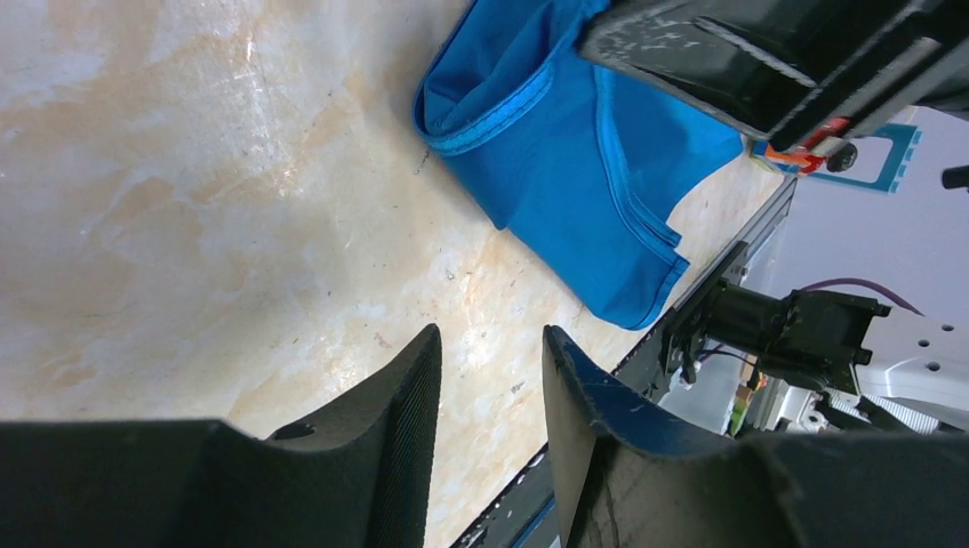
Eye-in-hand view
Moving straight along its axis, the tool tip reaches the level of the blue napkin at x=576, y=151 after 117 mm.
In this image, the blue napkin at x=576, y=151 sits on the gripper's right.
